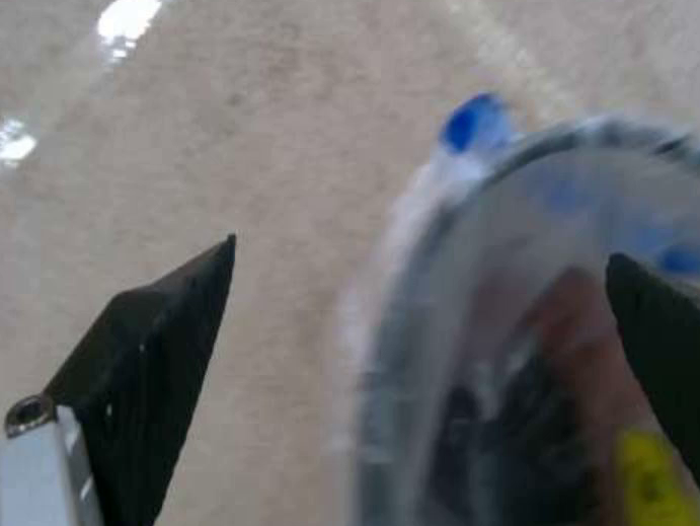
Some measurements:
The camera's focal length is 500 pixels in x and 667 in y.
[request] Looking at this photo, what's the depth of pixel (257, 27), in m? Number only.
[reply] 0.531
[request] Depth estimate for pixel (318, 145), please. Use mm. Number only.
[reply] 501
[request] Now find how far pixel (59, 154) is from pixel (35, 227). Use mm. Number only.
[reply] 58
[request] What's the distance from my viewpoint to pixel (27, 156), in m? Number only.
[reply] 0.500
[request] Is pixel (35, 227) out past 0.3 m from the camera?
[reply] Yes.
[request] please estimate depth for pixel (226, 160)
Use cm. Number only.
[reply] 49.8
